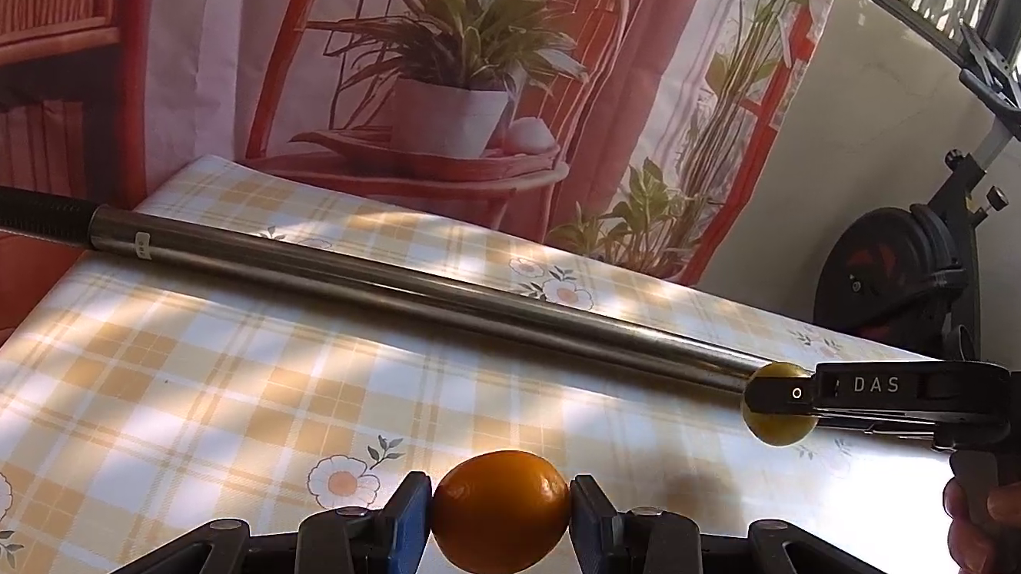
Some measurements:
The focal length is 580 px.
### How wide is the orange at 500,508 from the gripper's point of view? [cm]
About 3.6cm

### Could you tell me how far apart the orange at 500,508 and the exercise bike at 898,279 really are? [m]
About 1.379m

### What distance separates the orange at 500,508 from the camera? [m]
About 0.135m

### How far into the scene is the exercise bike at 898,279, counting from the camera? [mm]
About 1113mm

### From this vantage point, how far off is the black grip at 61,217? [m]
About 0.290m

